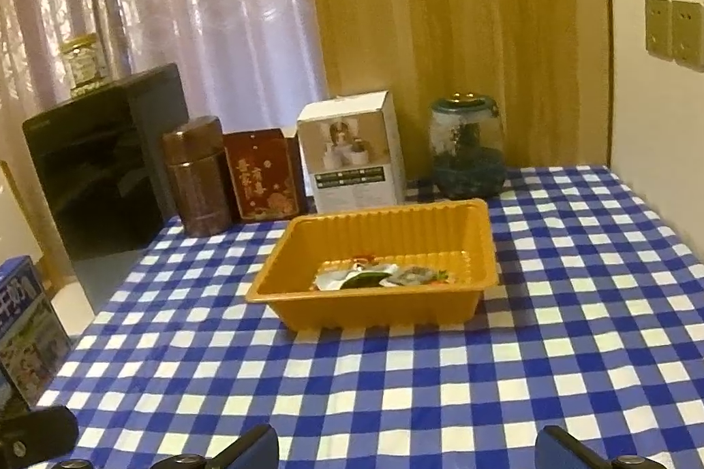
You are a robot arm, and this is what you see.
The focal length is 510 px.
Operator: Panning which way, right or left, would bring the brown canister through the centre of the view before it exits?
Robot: Left.
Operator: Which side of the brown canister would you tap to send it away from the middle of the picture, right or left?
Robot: Right.
